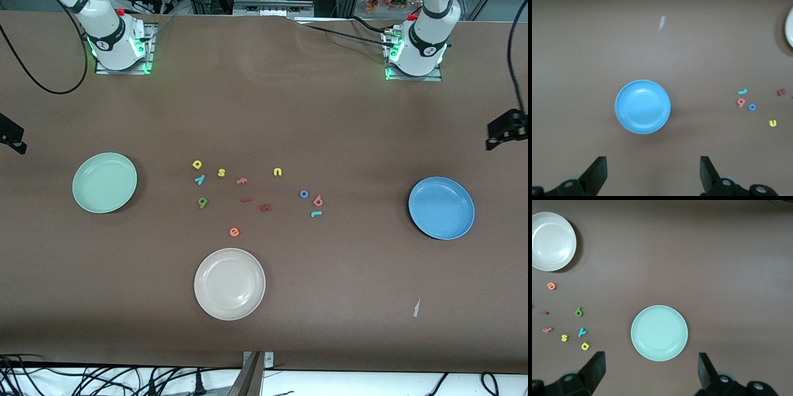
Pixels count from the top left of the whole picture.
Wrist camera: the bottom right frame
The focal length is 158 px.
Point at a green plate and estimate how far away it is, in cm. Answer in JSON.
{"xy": [658, 332], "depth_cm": 56.6}
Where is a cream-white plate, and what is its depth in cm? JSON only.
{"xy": [552, 240], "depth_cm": 55.8}
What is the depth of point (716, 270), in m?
0.550
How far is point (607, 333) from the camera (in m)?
0.578
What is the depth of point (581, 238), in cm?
55.9
